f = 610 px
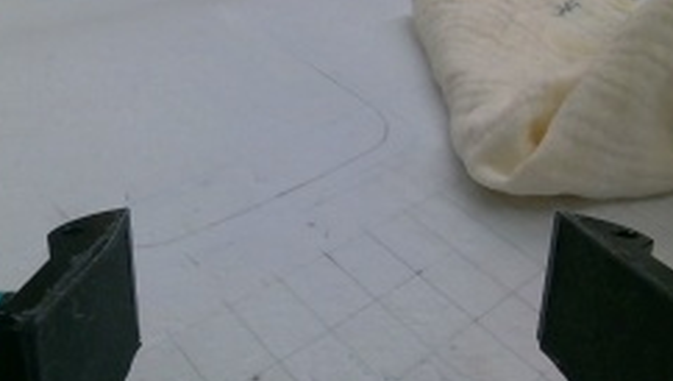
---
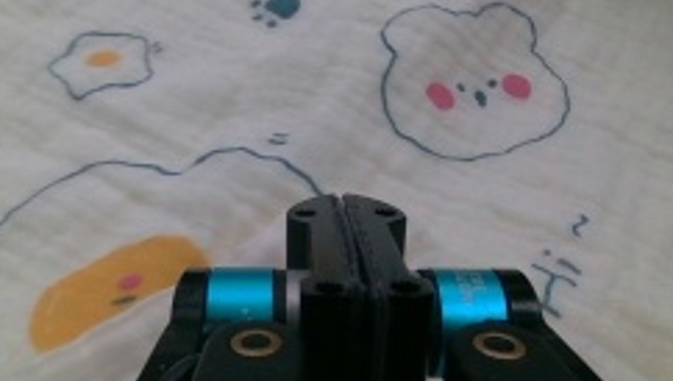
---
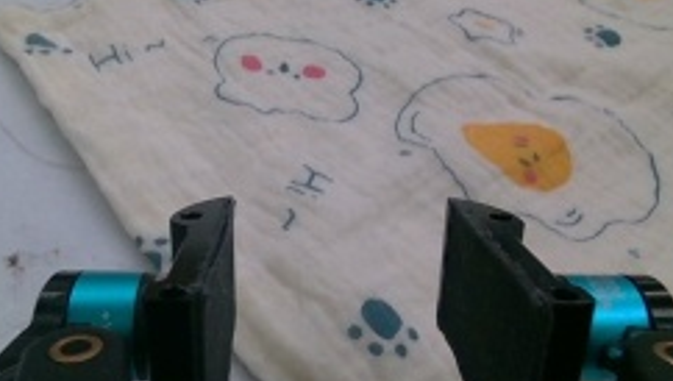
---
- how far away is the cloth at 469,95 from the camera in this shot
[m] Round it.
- About 0.24 m
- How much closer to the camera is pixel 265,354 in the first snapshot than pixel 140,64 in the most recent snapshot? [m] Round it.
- 0.05 m
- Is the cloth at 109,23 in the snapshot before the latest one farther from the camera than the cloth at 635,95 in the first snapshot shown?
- No
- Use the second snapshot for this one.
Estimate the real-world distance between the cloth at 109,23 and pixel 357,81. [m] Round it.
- About 0.08 m
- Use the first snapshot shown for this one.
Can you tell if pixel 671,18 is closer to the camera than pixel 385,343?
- No
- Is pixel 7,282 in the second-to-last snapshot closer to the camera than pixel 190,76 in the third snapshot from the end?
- Yes
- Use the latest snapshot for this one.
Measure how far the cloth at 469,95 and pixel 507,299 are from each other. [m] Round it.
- About 0.16 m
